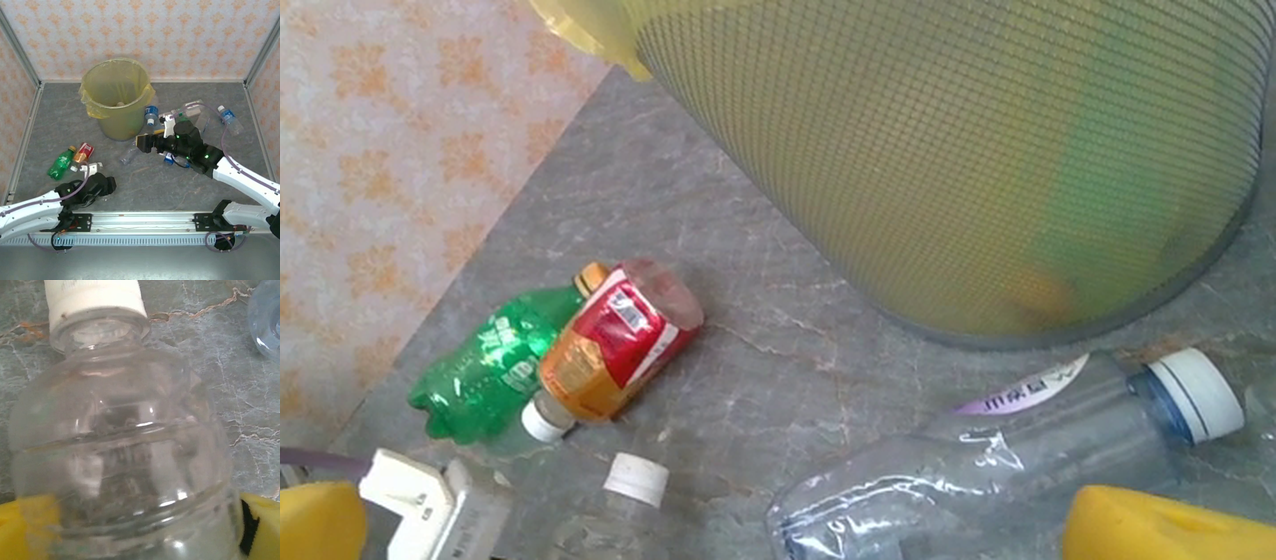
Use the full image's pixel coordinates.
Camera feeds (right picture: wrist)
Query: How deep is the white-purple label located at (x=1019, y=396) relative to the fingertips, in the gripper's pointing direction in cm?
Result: 14.8 centimetres
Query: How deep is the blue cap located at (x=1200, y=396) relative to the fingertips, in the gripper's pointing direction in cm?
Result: 12.9 centimetres
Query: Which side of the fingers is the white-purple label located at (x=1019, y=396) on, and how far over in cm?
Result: 11.7 centimetres right
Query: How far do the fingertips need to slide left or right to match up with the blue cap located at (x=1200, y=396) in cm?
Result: 17.2 centimetres right
